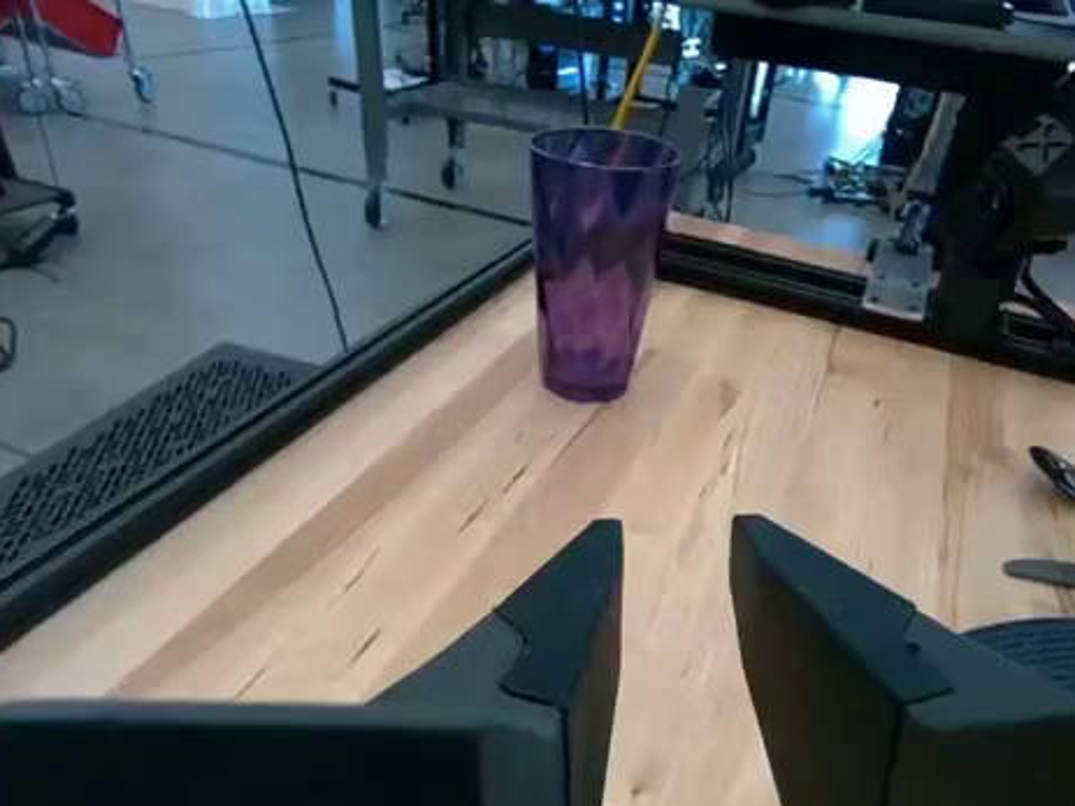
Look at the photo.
Input: check: width of the cup near (602, 173) < 6 cm?
Output: No.
Input: How long is the cup near (602, 173), as best you can tell?
Output: ~17.0 cm.
Input: The cup near (602, 173) — depth?
Output: ~40.7 cm.
